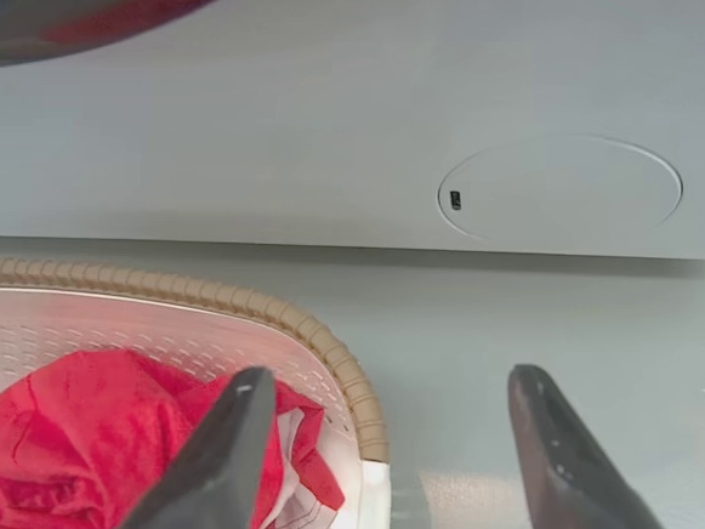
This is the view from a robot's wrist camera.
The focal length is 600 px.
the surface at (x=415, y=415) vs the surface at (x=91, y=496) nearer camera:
The surface at (x=91, y=496).
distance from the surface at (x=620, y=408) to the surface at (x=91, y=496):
10 in.
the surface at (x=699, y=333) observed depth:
12 in.
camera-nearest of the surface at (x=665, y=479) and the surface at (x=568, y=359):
The surface at (x=665, y=479).
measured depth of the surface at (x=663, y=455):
11 in.
